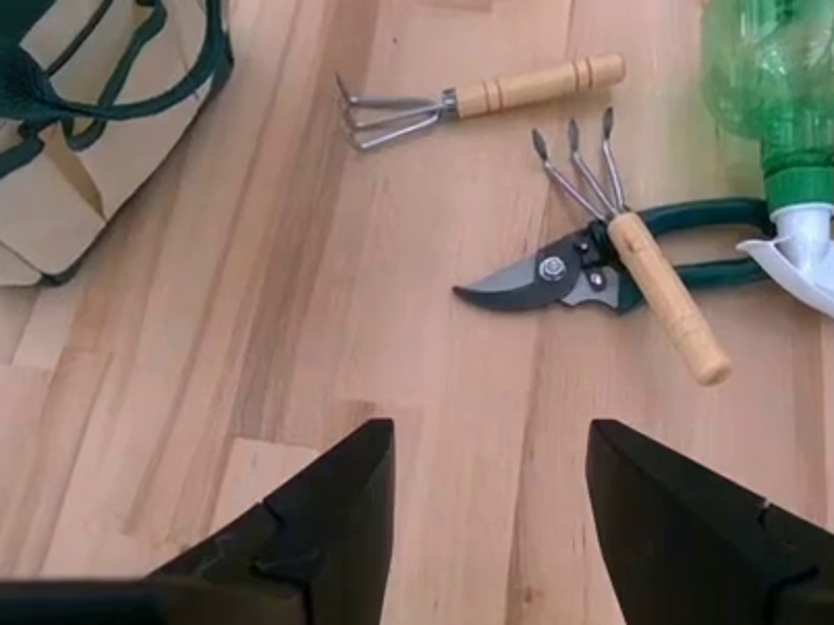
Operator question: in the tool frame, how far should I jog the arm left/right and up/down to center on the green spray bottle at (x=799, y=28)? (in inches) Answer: 6.1 to the right, 3.3 up
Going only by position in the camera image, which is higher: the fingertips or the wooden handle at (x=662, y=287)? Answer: the wooden handle at (x=662, y=287)
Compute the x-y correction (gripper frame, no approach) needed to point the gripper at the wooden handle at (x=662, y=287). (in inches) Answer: 3.5 to the right, 0.9 down
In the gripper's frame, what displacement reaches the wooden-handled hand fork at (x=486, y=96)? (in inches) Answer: 0.6 to the right, 2.1 up, 11.2 forward
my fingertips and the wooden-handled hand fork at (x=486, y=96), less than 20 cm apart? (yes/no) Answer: no
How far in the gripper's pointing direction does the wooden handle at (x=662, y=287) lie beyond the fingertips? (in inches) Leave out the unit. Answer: 7.3
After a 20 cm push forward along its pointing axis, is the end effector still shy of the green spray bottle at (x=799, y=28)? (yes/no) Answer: yes
